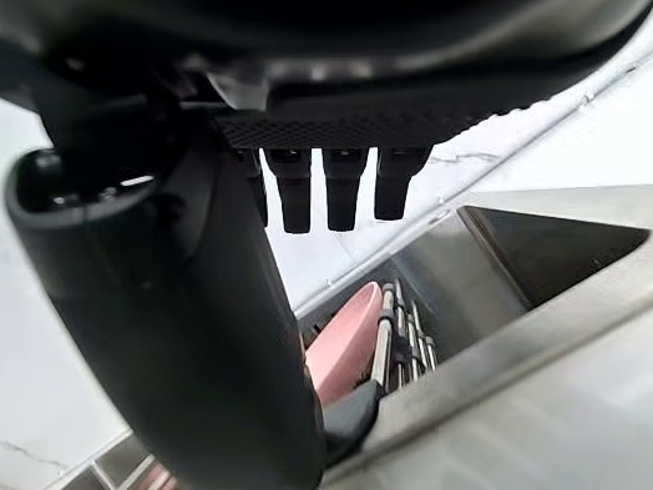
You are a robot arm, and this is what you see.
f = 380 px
[request] Checking: how far is pixel [623, 456] from my camera right now in m? Return JSON.
[reply] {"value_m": 0.07}
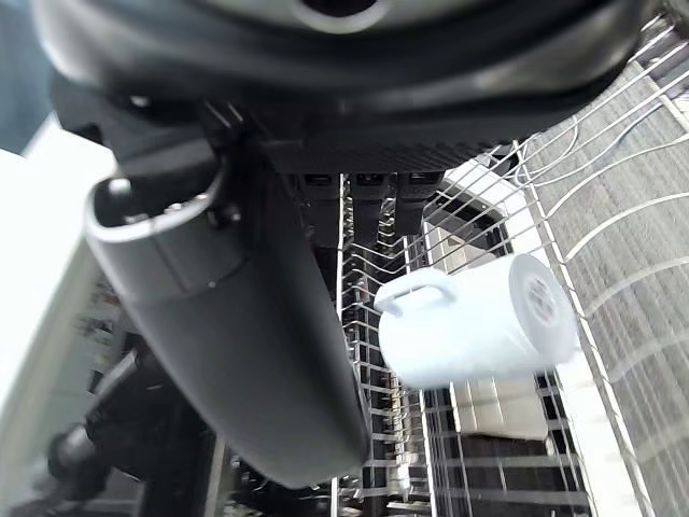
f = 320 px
[request] Checking: how far is pixel [508, 101] from my camera right now in m? Return JSON.
[reply] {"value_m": 0.05}
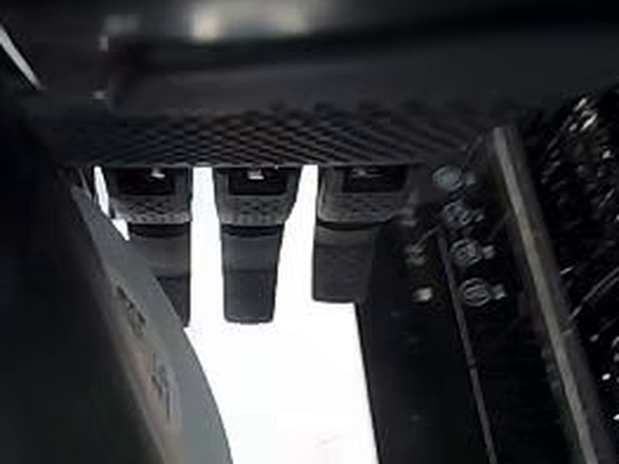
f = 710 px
[request] Checking: how far is pixel [300, 12] from my camera right now in m? Return JSON.
[reply] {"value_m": 0.05}
